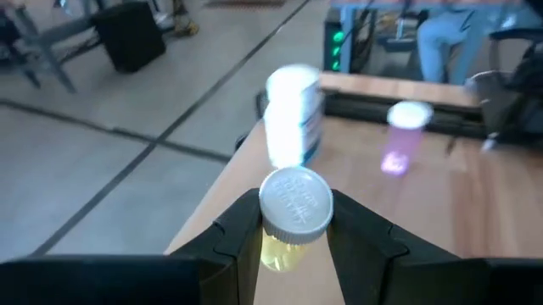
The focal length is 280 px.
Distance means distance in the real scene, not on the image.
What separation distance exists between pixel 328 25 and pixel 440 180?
1771 mm

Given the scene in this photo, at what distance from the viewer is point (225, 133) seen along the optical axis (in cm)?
193.3

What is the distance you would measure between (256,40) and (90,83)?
1.80 m

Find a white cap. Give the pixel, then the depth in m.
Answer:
(296, 202), 0.095 m

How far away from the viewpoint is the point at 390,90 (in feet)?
1.98

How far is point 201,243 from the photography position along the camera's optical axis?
0.06 meters

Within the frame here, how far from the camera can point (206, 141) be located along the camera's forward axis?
74.44 inches

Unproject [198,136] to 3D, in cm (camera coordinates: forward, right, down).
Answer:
(192.8, -52.3, -12.7)

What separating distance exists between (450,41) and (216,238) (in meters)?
1.88

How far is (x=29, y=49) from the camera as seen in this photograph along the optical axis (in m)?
2.66

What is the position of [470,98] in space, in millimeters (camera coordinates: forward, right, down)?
(550, 398, -114)

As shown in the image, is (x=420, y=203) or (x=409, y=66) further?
(x=409, y=66)

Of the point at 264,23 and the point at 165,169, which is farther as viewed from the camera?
the point at 264,23

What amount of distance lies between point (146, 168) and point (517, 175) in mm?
1768

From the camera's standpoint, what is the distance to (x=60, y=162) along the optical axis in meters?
1.85

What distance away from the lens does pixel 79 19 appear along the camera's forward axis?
2.66m

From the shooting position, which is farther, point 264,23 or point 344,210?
point 264,23

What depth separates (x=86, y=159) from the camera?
6.042 ft
